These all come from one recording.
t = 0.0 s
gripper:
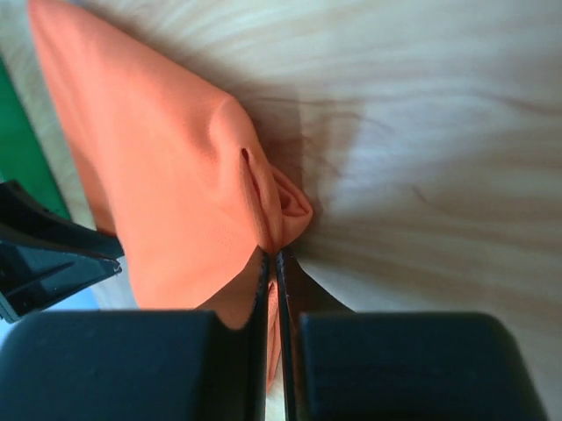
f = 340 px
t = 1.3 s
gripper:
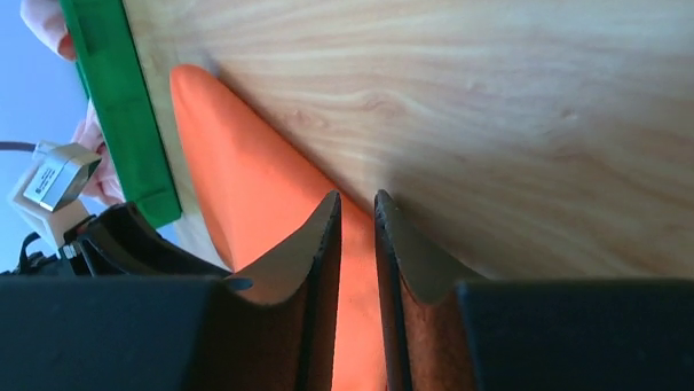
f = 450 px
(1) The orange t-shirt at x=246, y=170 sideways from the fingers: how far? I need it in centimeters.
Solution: 6 cm left to line up with the orange t-shirt at x=246, y=170.
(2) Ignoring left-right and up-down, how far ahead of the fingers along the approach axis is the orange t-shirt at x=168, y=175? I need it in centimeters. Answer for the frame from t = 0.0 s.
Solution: Approximately 6 cm.
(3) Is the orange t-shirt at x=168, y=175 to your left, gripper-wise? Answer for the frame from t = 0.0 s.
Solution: yes
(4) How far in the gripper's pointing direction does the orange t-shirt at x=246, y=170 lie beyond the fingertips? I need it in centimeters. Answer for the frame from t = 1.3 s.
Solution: About 5 cm along the axis.
